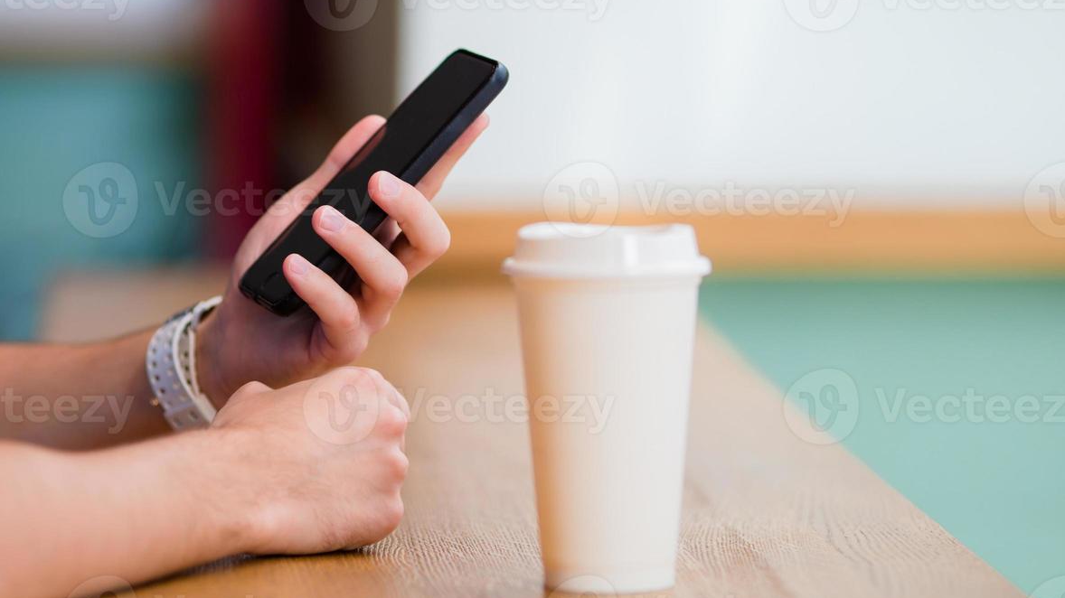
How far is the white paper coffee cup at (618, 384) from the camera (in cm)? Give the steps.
Opposite edges: (606, 226), (599, 593)
Actual span ~ 16.2 cm
Span in pixels = sqrt((606 - 599)**2 + (593 - 226)**2) = 367 px
Focal length ~ 4080 px
Distance from the camera = focal length * actual span / span in pixels = 4080 * 16.2 / 367 = 180.1 cm
